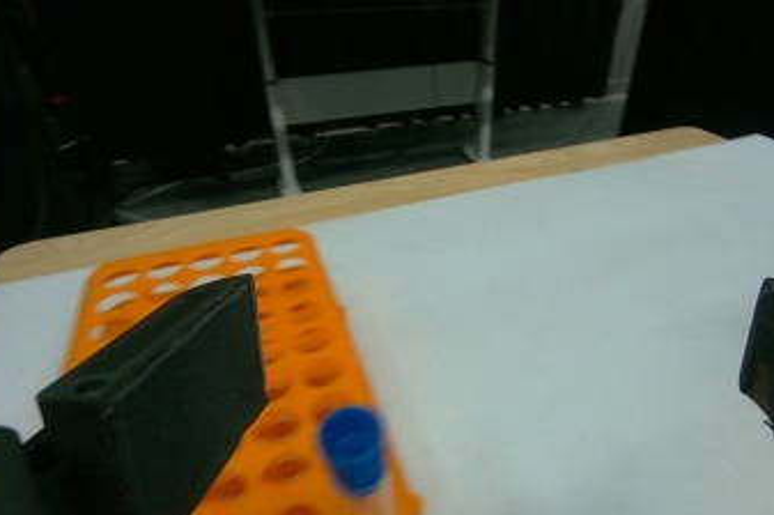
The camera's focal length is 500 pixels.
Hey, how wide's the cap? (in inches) 0.5 inches
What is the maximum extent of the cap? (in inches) 0.8 inches
